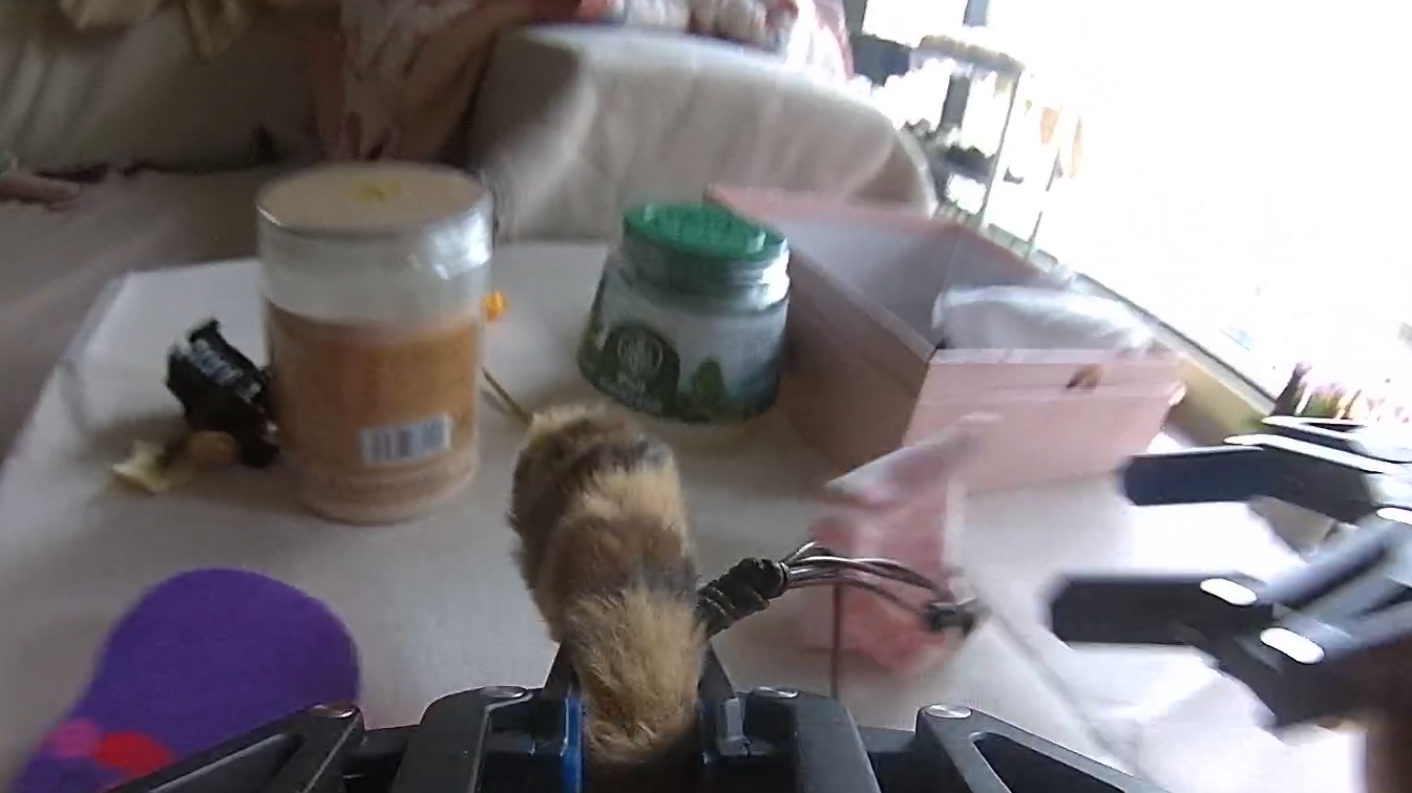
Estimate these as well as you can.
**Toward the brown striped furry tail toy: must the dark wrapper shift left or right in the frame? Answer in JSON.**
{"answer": "right"}

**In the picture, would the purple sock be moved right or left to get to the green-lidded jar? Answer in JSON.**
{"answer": "right"}

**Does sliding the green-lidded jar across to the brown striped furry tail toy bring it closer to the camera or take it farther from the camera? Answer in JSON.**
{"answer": "closer"}

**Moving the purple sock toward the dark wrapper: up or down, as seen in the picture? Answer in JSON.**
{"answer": "up"}

